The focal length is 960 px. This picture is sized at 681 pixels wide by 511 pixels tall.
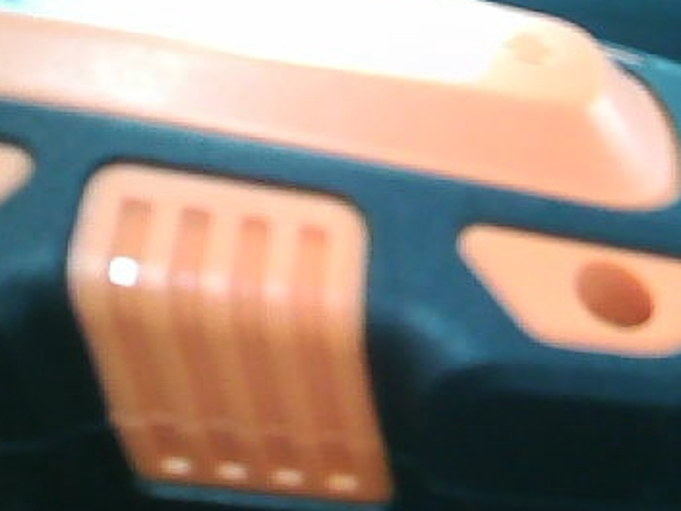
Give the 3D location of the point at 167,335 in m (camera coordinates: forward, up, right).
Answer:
(0.065, -0.005, -0.011)

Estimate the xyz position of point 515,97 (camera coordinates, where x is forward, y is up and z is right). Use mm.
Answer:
(75, 12, 14)

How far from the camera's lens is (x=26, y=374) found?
0.217ft

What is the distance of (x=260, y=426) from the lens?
6.9 cm

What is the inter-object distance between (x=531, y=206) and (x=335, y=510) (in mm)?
27

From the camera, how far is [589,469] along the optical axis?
65mm

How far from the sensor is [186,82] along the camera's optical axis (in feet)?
0.24

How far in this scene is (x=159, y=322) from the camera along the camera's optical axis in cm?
6.4

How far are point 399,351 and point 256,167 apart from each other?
1.7cm

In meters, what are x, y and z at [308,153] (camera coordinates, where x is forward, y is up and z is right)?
(0.070, 0.007, -0.002)

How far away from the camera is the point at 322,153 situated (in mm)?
70

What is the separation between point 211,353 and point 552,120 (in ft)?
0.10

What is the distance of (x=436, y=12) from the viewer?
0.295 feet

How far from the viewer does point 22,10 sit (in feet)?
0.26

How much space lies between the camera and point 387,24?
86 mm
